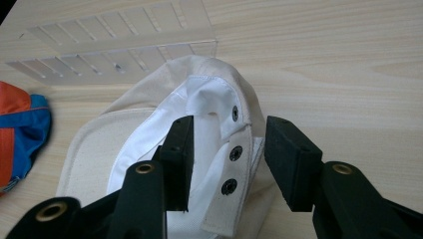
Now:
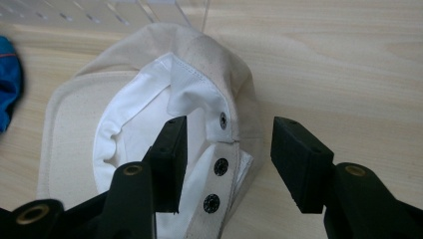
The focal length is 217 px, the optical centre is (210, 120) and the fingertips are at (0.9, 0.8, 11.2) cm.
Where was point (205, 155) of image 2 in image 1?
[219, 154]
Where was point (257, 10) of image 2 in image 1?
[257, 53]
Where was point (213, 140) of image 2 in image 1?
[227, 137]
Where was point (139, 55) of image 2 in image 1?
[157, 90]
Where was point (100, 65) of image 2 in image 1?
[122, 104]
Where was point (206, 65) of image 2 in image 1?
[216, 71]
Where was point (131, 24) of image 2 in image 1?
[150, 70]
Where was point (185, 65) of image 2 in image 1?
[199, 76]
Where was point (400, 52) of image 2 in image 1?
[389, 71]
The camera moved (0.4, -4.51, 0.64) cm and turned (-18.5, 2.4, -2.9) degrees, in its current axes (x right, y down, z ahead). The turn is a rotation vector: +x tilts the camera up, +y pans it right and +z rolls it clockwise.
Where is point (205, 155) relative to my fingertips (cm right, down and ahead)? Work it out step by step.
Same point in image 1: (219, 154)
Lens distortion: small
Without the rotation = (219, 154) rotated by (18.5, -2.4, 2.9) degrees = (210, 84)
Disparity in y = 84 - 155 = -71 px
Pixels from centre = 84 - 120 = -36 px
Depth = (focal length × move down - pixels from centre × move ahead) / disparity = (217 × (-4.51) - (-36) × 0.64) / (-71) = (-978.67 - (-23.04)) / (-71) = -955.63 / (-71) = 13.5 cm
Right of the camera = (x - centre x) × depth / focal length = (205 - 210) × 13.5 / 217 = -0.3 cm
Down from the camera = (y - centre y) × depth / focal length = (155 - 120) × 13.5 / 217 = 2.2 cm
From the fingertips = (right, down, depth) - fingertips = (-0.3, 2.2, 13.5) - (0.9, 0.8, 11.2) = (-1.2, 1.4, 2.3) cm
Between the fingers? no
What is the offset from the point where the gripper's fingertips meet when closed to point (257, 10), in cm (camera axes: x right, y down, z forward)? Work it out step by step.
Same point in image 1: (257, 53)
Lens distortion: small
Without the rotation = (257, 53) rotated by (18.5, -2.4, 2.9) degrees = (261, -32)
Disparity in y = -32 - 10 = -42 px
Pixels from centre = -32 - 120 = -152 px
Depth = (focal length × move down - pixels from centre × move ahead) / disparity = (217 × (-4.51) - (-152) × 0.64) / (-42) = (-978.67 - (-97.28)) / (-42) = -881.39 / (-42) = 21.0 cm
Right of the camera = (x - centre x) × depth / focal length = (257 - 210) × 21.0 / 217 = 4.5 cm
Down from the camera = (y - centre y) × depth / focal length = (10 - 120) × 21.0 / 217 = -10.6 cm
From the fingertips = (right, down, depth) - fingertips = (4.5, -10.6, 21.0) - (0.9, 0.8, 11.2) = (3.6, -11.4, 9.8) cm
Between the fingers? no
